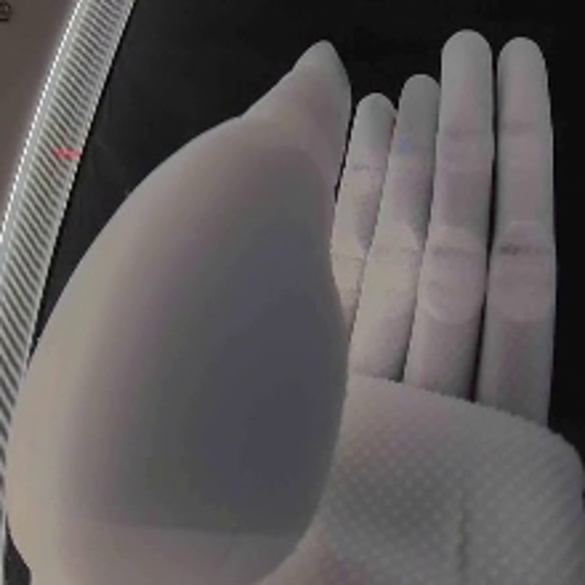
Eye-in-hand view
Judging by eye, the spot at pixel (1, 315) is 107.9 cm from the camera.
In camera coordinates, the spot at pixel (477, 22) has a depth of 59.4 cm.
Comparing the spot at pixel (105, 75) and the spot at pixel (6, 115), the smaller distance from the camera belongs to the spot at pixel (6, 115).
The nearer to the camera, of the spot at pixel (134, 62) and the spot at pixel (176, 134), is the spot at pixel (176, 134).
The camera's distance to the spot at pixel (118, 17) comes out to 117.1 cm.
